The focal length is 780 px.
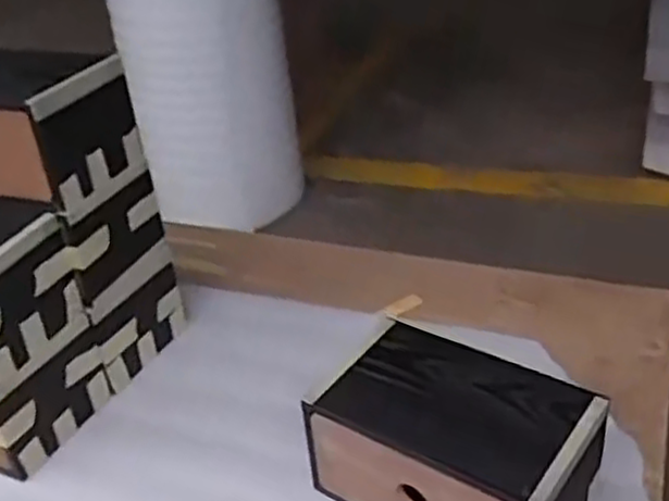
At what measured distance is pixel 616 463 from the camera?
71.3cm

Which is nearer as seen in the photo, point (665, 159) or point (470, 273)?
point (470, 273)

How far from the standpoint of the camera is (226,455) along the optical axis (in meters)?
0.741

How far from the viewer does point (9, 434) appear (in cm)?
72.1

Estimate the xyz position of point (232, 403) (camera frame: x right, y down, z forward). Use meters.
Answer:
(-0.105, 0.157, 0.793)

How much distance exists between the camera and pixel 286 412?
0.768 metres

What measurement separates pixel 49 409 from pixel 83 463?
0.064 m

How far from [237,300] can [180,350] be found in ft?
0.354

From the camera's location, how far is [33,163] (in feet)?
2.399

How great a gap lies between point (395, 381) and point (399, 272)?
366 mm

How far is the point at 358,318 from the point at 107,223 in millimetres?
306

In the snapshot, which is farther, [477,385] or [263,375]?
[263,375]

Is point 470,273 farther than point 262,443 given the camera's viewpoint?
Yes

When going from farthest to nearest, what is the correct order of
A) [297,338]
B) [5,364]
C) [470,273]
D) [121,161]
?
[470,273]
[297,338]
[121,161]
[5,364]

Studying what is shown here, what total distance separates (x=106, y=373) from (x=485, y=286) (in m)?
0.457

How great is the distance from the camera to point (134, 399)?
0.822 m

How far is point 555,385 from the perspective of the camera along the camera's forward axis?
25.43 inches

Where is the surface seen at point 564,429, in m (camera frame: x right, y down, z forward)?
(0.180, 0.141, 0.612)

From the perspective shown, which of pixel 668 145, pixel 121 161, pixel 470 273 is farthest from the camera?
pixel 668 145

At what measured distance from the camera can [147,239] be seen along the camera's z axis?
844 mm

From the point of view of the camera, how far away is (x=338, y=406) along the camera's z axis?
636 mm

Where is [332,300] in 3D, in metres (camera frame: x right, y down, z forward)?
(-0.003, 0.069, 1.072)

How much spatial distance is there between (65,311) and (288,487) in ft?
0.920
